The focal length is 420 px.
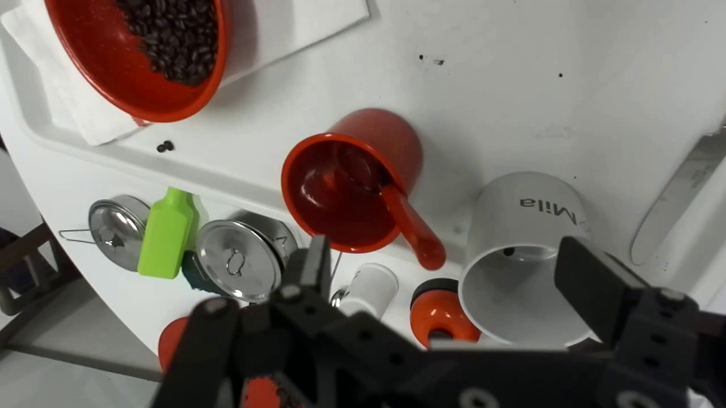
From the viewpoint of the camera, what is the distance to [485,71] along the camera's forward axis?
0.930 ft

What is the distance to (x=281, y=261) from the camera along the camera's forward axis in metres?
0.389

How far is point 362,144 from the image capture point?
0.254 metres

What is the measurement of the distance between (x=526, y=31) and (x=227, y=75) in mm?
229

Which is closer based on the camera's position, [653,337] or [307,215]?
[653,337]

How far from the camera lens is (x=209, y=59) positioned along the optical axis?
328 millimetres

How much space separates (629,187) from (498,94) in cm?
11.1

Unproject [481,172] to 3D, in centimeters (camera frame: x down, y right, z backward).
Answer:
(-2.5, 9.1, -31.8)

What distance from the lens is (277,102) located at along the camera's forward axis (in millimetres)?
350

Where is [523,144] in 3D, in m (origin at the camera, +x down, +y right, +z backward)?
(-0.043, 0.115, -0.297)

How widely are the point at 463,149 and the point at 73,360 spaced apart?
4.101ft

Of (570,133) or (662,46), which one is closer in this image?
(662,46)

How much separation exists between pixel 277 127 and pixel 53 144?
26.8cm

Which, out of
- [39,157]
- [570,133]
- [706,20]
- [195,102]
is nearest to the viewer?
[706,20]

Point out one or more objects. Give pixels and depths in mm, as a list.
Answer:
- spoon [416,229]: 204 mm
- orange cup [391,136]: 283 mm
- table [63,181]: 502 mm
- orange bowl [99,63]: 338 mm

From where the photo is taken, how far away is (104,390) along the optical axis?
992 millimetres

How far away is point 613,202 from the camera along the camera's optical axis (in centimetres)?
29.6

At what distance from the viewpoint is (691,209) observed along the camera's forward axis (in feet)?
0.922
